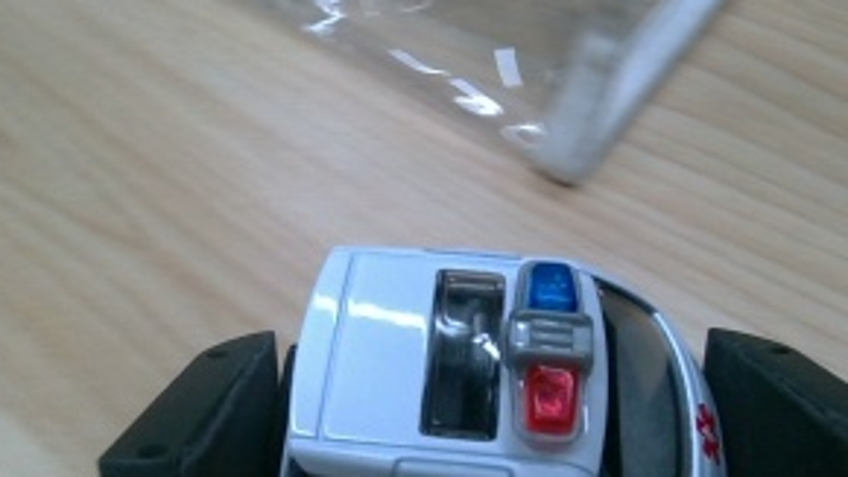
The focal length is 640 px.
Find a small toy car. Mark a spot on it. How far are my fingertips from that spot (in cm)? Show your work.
Where the fingertips would meet: pixel (487, 364), depth: about 11.2 cm
Small toy car: pixel (504, 449), depth: about 7.1 cm
Ahead = object depth - fingertip depth = 7.1 - 11.2 = -4.1 cm
Right of the fingertips: about -0.1 cm
Down from the fingertips: about 0.7 cm
Straight-line distance = sqrt(ahead^2 + right^2 + down^2) = sqrt((-4.1)^2 + (-0.1)^2 + 0.7^2) = 4.2 cm
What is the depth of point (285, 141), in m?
0.141
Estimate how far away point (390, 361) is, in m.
0.077
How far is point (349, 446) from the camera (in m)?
0.072
